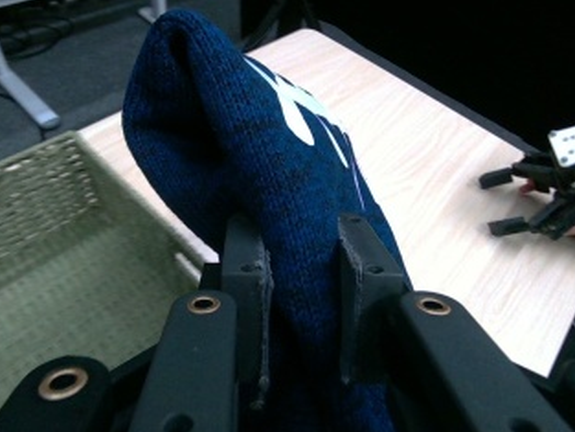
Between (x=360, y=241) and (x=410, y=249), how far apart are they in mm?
431

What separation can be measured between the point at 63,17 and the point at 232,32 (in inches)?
31.63

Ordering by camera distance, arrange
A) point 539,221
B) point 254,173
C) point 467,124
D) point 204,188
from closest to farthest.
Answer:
point 254,173 → point 204,188 → point 539,221 → point 467,124

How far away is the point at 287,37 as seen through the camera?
0.745 m

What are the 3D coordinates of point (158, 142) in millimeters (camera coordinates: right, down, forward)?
(-38, -22, 116)

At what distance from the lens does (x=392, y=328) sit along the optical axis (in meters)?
0.075

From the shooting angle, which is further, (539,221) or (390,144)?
(390,144)

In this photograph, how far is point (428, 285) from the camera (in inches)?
18.56

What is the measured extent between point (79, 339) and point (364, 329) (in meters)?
0.359

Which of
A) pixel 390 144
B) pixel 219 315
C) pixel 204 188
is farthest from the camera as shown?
pixel 390 144

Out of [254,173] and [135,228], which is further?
[135,228]

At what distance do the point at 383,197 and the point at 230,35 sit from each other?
173.1 centimetres

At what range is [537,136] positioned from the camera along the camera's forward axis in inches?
60.75

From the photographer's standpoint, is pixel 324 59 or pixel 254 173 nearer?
pixel 254 173

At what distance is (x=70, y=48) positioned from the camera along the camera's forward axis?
5.575 ft

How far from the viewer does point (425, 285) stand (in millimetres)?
471

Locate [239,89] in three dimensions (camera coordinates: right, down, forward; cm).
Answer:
(-1.1, -3.0, 9.2)

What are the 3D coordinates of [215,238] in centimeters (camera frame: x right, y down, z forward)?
(-2.2, 0.7, 12.2)

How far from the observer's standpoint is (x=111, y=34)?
1.810 m

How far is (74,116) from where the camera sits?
1.460 metres

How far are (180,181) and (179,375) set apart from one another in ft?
0.233

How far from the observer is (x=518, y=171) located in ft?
1.813

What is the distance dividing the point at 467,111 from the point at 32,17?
1.982 meters
